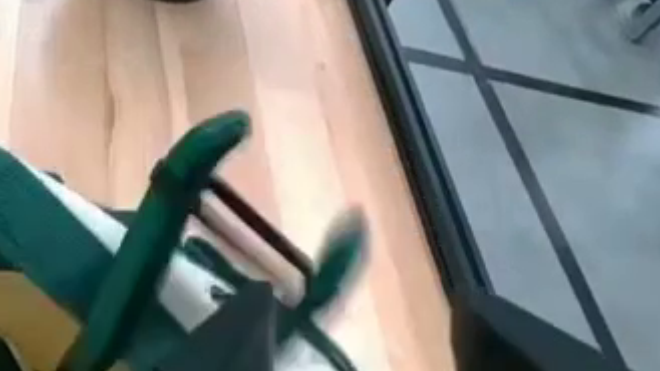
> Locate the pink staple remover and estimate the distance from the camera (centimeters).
Not visible.
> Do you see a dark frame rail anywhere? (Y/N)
Y.
